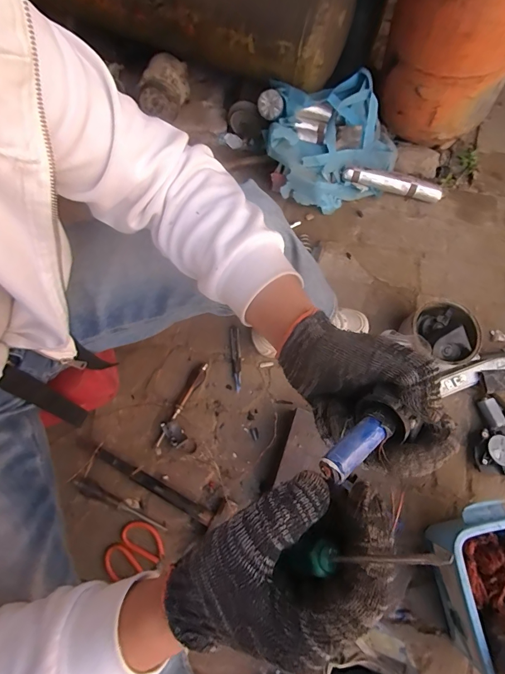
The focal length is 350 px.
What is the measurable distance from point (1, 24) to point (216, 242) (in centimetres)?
17.0

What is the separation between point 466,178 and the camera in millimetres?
997

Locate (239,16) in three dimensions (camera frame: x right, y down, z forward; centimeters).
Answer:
(-2.8, -69.5, 77.8)

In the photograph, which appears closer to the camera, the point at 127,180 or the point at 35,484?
the point at 127,180

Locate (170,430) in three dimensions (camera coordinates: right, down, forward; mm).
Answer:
(-175, 202, 767)

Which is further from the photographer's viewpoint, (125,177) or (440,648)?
(440,648)

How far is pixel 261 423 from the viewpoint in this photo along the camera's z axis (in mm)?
783

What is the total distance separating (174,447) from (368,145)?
90.4 centimetres

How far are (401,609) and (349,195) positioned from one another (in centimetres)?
95.0

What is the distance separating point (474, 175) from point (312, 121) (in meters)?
0.485

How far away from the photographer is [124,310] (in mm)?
467

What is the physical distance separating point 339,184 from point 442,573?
2.919 ft

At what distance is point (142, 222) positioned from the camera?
0.331 metres

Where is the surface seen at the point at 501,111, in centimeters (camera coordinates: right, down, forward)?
(75.2, -68.0, 105.6)

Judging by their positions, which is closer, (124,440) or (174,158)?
(174,158)

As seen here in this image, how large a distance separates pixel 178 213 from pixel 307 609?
0.298 metres

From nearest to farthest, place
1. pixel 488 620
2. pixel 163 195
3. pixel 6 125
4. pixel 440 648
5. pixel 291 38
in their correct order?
pixel 6 125, pixel 163 195, pixel 488 620, pixel 440 648, pixel 291 38

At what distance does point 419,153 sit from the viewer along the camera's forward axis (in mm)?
978

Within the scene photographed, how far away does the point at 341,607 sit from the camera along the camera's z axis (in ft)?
0.501

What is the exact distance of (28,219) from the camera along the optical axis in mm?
260

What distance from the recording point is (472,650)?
1.883 feet

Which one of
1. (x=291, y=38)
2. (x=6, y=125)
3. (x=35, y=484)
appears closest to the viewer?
(x=6, y=125)

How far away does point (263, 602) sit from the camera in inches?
6.72
